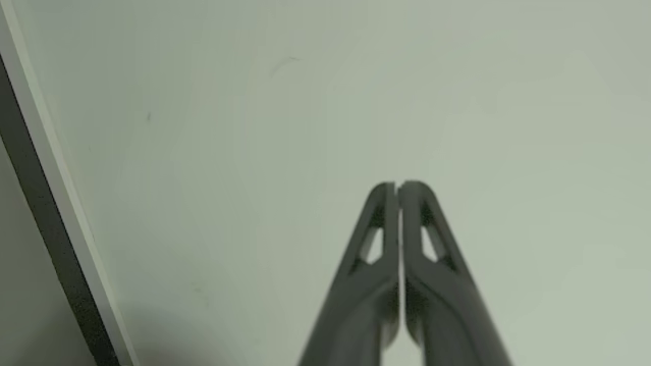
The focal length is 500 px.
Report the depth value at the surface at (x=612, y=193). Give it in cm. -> Close to 61.7 cm.
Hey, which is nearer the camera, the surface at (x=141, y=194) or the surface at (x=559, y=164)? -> The surface at (x=559, y=164) is in front.
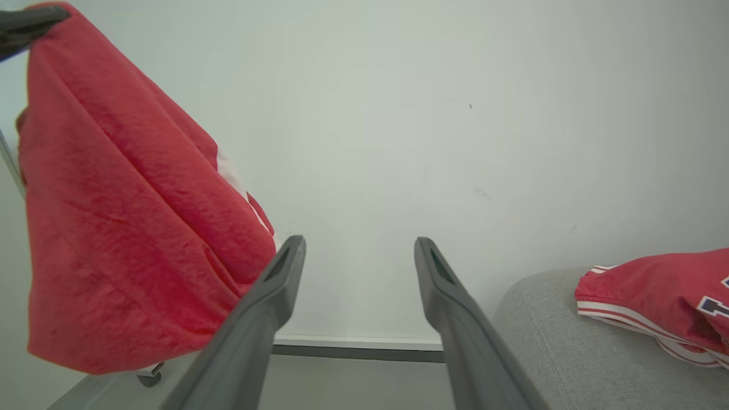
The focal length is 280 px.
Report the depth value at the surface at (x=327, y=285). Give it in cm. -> Close to 70.2 cm.
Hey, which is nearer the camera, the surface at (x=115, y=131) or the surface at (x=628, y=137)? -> The surface at (x=115, y=131) is in front.
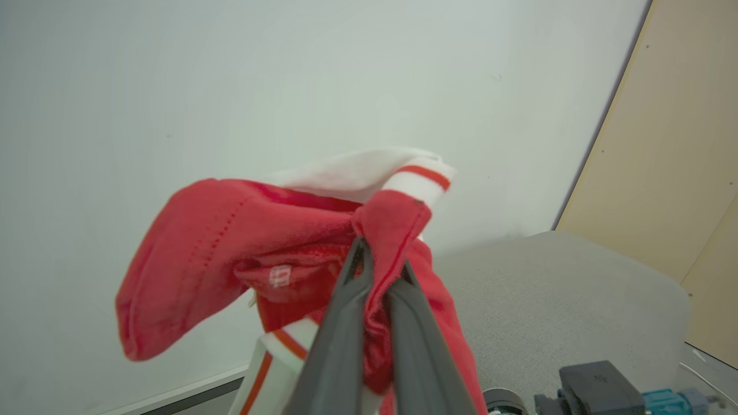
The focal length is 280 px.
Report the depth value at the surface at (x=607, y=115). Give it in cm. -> Close to 135.6 cm.
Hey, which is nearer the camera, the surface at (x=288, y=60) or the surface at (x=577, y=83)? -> The surface at (x=288, y=60) is in front.
